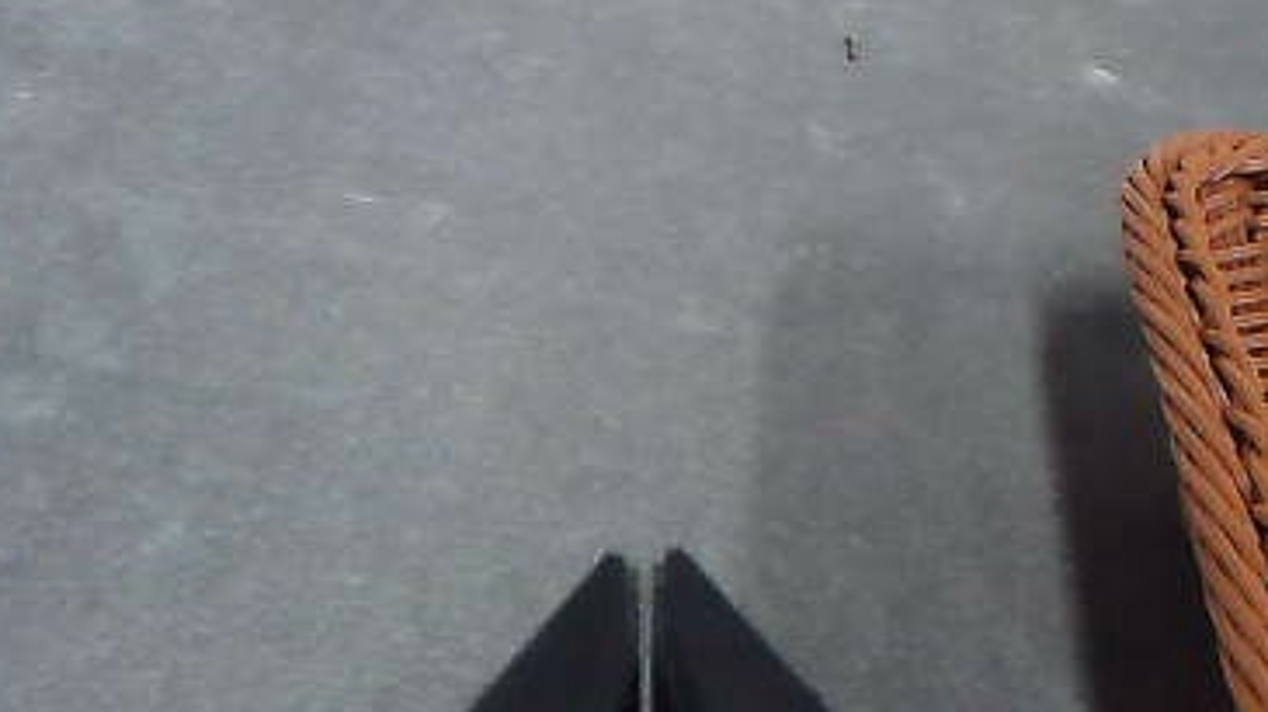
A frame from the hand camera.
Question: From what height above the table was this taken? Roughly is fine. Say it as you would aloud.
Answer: two hundred sixteen millimetres

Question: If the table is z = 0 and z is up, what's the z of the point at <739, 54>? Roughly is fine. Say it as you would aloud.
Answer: zero millimetres

